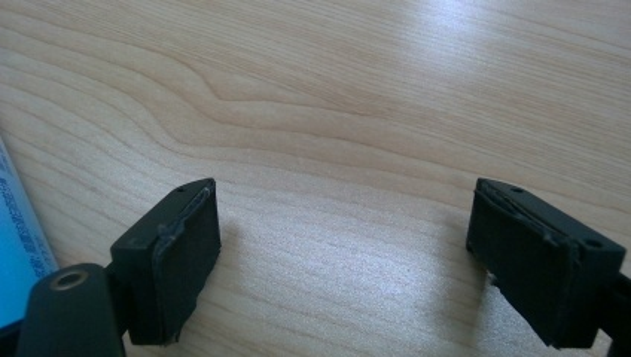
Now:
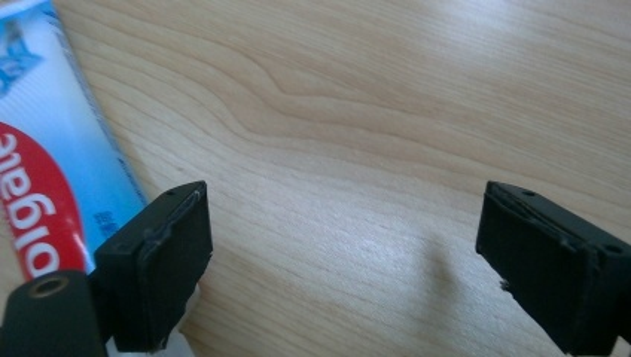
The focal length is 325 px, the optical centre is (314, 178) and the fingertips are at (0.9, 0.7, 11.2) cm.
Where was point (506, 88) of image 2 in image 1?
[464, 85]
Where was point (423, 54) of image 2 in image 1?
[374, 54]
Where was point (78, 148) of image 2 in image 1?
out of view
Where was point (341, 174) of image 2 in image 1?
[283, 186]
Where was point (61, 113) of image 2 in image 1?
out of view
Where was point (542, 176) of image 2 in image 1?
[508, 176]
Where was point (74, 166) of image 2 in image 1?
out of view
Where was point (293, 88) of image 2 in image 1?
[231, 93]
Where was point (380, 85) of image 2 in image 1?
[327, 87]
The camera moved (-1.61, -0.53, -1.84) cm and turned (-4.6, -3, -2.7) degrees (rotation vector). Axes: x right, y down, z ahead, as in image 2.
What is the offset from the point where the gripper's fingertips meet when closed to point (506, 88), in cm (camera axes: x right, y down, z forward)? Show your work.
In image 1: (464, 85)
Lens distortion: small
Corrected for the turn = (464, 85) rotated by (4.6, 3, 2.7) degrees = (495, 61)
Parallax in y = 61 - 88 = -27 px
Pixels from centre = 61 - 178 = -117 px
Depth = (focal length * move down - pixels from centre * move ahead) / parallax = (325 * (-0.53) - (-117) * (-1.84)) / (-27) = (-172.25 - 215.28) / (-27) = -387.53 / (-27) = 14.4 cm
Right of the camera = (x - centre x) * depth / focal length = (506 - 314) * 14.4 / 325 = 8.5 cm
Down from the camera = (y - centre y) * depth / focal length = (88 - 178) * 14.4 / 325 = -4.0 cm
From the fingertips = (right, down, depth) - fingertips = (8.5, -4.0, 14.4) - (0.9, 0.7, 11.2) = (7.6, -4.7, 3.2) cm
Between the fingers? no
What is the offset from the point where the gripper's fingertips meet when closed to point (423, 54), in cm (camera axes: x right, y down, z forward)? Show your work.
In image 1: (374, 54)
Lens distortion: small
Corrected for the turn = (374, 54) rotated by (4.6, 3, 2.7) degrees = (401, 25)
Parallax in y = 25 - 54 = -29 px
Pixels from centre = 25 - 178 = -153 px
Depth = (focal length * move down - pixels from centre * move ahead) / parallax = (325 * (-0.53) - (-153) * (-1.84)) / (-29) = (-172.25 - 281.52) / (-29) = -453.77 / (-29) = 15.6 cm
Right of the camera = (x - centre x) * depth / focal length = (423 - 314) * 15.6 / 325 = 5.2 cm
Down from the camera = (y - centre y) * depth / focal length = (54 - 178) * 15.6 / 325 = -6.0 cm
From the fingertips = (right, down, depth) - fingertips = (5.2, -6.0, 15.6) - (0.9, 0.7, 11.2) = (4.3, -6.7, 4.4) cm
Between the fingers? no
